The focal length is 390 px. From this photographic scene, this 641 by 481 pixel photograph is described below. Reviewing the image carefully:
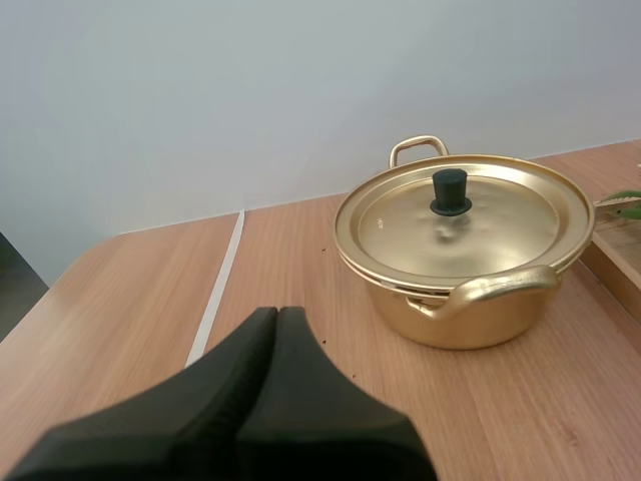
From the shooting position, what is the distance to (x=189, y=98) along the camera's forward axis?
1.410 ft

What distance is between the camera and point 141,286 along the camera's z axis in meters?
0.412

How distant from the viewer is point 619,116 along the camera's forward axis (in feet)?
1.445

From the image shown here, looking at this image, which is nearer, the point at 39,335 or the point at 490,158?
the point at 490,158

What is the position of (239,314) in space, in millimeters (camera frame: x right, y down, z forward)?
(-77, 66, 342)

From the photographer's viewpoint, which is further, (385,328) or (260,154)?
(260,154)

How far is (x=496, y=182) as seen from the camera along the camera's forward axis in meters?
0.301

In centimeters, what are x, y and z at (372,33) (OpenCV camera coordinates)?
(4.5, -21.0, 39.5)

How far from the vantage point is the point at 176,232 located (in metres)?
0.498

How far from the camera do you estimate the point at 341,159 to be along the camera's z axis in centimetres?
47.1

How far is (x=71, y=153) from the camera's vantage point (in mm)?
463

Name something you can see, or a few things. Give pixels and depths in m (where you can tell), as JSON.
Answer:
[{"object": "pot", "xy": [471, 316]}, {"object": "knob", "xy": [450, 191], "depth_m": 0.258}, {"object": "lid", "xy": [491, 225], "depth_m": 0.248}]

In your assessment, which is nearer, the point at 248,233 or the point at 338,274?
the point at 338,274

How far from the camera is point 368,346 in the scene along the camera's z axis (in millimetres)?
284

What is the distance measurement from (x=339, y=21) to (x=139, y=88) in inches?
8.91

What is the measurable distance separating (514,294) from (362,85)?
0.312 metres

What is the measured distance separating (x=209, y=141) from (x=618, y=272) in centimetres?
41.3

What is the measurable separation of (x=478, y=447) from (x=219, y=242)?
1.117 feet
